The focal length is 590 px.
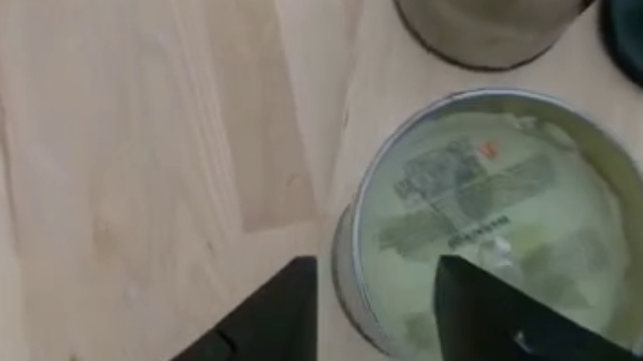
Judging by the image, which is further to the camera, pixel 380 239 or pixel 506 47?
pixel 506 47

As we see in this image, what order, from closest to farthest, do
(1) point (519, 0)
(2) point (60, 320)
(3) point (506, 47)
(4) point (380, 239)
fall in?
1. (4) point (380, 239)
2. (1) point (519, 0)
3. (3) point (506, 47)
4. (2) point (60, 320)

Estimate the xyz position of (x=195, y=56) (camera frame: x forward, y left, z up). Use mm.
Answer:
(394, 85, 84)

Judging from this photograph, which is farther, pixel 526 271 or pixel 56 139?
pixel 56 139

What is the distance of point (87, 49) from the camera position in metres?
0.391

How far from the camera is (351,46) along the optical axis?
40.4 centimetres

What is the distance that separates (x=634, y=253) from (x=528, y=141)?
0.040 metres

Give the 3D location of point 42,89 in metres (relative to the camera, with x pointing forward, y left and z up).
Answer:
(0.385, 0.186, 0.061)

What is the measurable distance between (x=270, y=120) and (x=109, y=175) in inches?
4.41

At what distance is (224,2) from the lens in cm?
40.2

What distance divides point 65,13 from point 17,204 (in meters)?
0.133

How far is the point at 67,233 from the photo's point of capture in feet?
1.241

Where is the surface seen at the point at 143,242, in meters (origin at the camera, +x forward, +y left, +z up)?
(0.379, 0.116, -0.040)

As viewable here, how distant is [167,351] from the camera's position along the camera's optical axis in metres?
0.370

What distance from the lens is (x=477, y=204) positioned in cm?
15.7

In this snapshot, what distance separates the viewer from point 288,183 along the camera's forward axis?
38.9 centimetres

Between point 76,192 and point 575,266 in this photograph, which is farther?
point 76,192

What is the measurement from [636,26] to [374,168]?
6.25 inches

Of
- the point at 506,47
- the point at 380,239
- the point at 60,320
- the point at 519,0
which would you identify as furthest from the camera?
the point at 60,320

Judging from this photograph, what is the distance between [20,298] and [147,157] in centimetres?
12.0

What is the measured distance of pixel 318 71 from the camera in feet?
1.314

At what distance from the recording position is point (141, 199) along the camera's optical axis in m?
0.382
